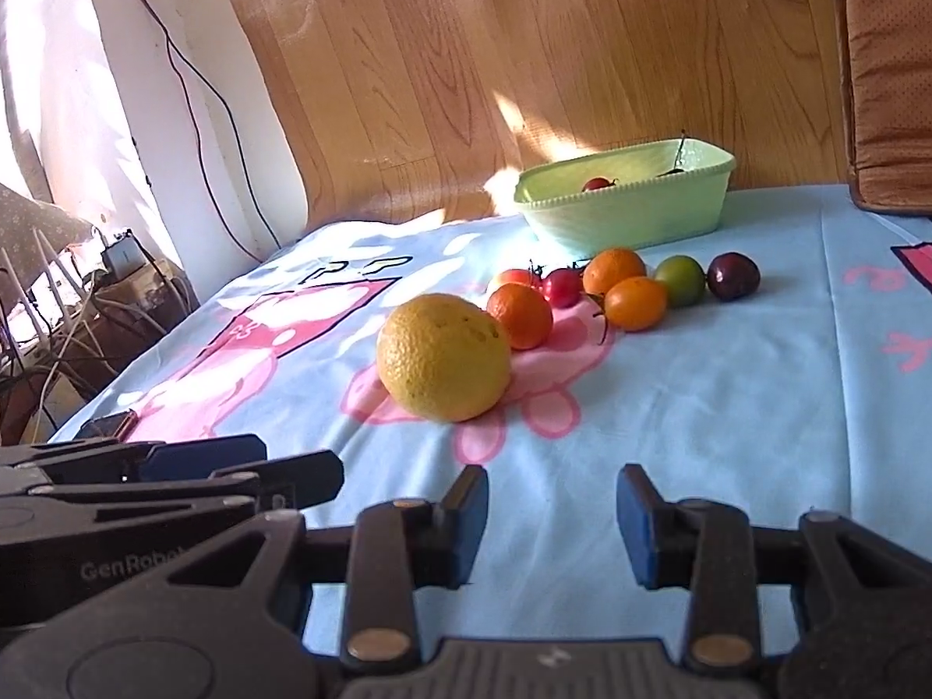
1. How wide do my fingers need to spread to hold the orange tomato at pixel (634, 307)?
around 3.5 centimetres
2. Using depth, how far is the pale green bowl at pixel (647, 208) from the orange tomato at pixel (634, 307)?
around 12.7 centimetres
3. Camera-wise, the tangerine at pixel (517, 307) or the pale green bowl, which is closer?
the tangerine
